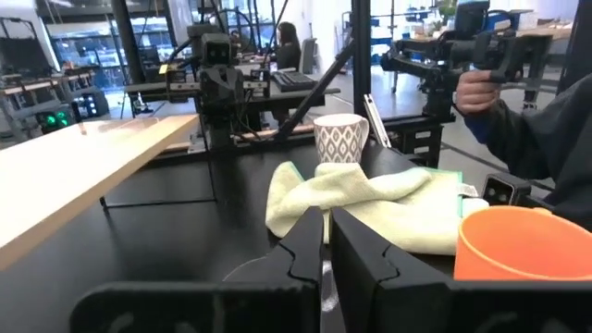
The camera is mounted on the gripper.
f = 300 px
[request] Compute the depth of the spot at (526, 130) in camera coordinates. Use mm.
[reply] 724 mm
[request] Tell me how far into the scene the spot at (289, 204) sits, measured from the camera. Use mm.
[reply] 383 mm
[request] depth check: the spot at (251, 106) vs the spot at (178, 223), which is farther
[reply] The spot at (251, 106)
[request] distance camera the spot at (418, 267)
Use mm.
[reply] 63 mm
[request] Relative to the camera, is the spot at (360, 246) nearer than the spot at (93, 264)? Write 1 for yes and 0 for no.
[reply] 1
